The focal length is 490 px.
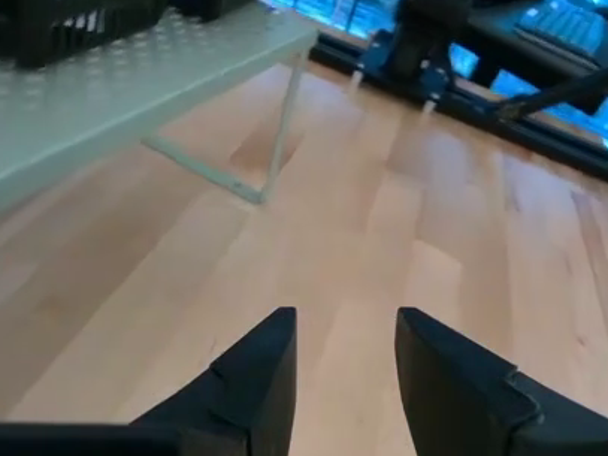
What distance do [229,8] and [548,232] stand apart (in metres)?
0.41

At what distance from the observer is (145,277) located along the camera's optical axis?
0.33 m

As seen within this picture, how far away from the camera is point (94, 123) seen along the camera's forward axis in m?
0.18

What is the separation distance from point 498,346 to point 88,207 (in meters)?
0.33

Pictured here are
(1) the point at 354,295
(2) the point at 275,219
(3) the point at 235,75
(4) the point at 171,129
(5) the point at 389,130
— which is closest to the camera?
(3) the point at 235,75

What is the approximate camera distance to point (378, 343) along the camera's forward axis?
343mm

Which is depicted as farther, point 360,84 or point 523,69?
point 523,69

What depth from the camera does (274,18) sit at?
0.32 meters

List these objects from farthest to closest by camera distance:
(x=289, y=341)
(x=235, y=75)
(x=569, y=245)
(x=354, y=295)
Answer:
(x=569, y=245) → (x=354, y=295) → (x=235, y=75) → (x=289, y=341)

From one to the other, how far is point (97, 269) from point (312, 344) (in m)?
0.15

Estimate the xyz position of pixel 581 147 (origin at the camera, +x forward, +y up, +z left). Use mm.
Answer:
(695, 115, -397)

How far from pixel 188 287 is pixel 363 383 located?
0.13 metres

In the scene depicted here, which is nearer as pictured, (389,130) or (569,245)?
(569,245)

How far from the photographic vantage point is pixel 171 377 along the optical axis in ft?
0.92

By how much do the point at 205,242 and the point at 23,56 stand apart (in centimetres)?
20.0

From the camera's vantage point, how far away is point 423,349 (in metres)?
0.09

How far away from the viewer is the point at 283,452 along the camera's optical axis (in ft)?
0.28

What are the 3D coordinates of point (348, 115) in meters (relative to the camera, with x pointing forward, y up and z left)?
(0.599, 0.137, -0.054)

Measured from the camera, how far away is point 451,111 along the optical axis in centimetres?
67.9

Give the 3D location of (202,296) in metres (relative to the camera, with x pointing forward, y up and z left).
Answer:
(0.330, -0.047, 0.070)

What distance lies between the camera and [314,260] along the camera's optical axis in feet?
1.28

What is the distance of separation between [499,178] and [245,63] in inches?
16.74

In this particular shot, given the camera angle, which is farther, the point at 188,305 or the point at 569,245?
the point at 569,245
